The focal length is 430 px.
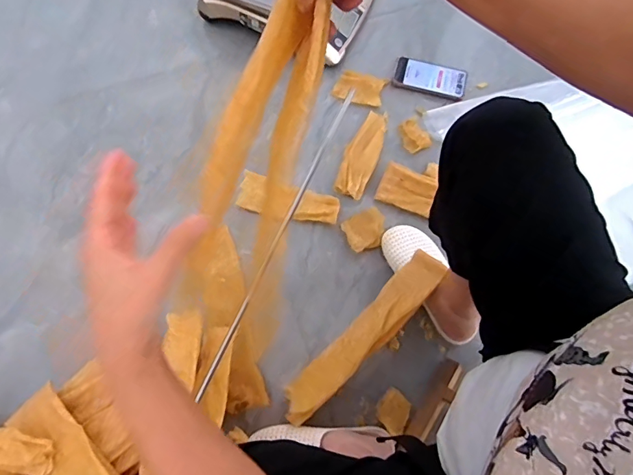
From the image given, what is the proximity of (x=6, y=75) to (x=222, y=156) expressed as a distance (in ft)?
2.689

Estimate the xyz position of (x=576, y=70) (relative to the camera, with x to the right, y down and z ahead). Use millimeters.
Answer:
(209, -134, 347)

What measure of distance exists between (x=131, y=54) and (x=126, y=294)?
0.841 m

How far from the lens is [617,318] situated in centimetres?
30.3

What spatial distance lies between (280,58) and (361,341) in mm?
492

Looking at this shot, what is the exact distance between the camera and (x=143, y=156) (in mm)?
860

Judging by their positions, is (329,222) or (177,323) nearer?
(177,323)

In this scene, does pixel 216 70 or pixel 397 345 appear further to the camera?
pixel 216 70

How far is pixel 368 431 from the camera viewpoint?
2.339 ft

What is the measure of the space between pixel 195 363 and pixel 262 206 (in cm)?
34.3

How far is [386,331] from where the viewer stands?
0.697m

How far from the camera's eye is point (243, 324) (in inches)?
30.49

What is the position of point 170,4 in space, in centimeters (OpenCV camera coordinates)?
(-33.8, -54.0, 100.2)

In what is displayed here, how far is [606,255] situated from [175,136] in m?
0.782

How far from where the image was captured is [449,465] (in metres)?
0.439

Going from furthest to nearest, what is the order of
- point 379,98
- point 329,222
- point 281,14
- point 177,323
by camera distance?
point 379,98 > point 329,222 > point 177,323 > point 281,14

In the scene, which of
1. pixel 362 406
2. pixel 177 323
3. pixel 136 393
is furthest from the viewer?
pixel 362 406

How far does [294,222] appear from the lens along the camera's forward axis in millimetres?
858

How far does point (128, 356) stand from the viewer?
287mm

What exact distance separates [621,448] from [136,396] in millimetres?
288

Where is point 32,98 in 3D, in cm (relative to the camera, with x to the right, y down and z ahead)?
(-58.2, -28.3, 88.3)

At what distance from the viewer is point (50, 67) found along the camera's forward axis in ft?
2.959

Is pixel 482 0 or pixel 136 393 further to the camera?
pixel 482 0
